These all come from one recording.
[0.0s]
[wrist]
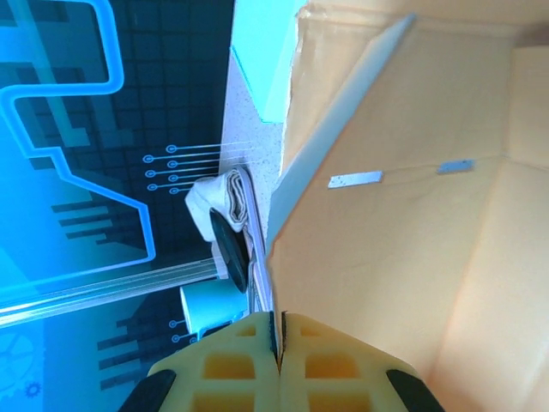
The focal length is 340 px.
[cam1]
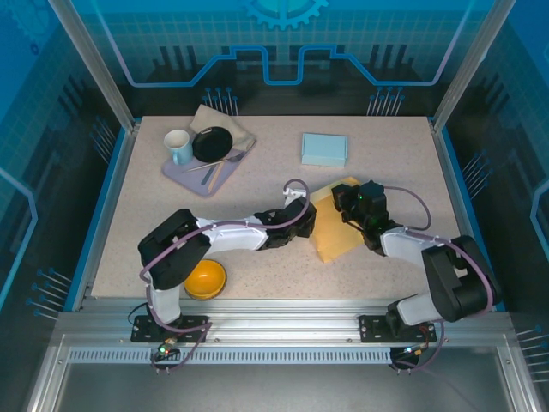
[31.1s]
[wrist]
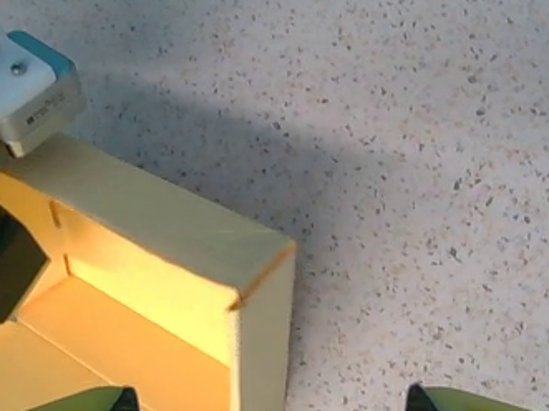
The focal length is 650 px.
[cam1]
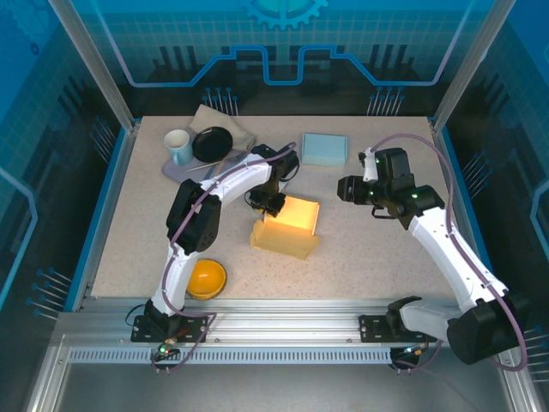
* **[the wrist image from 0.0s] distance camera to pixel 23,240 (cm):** 62.4
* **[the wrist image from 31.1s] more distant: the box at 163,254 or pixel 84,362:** pixel 84,362
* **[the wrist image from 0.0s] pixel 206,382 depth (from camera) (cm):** 5.9
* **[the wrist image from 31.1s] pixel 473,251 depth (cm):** 29.5
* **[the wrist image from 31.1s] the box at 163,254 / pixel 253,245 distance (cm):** 3.3
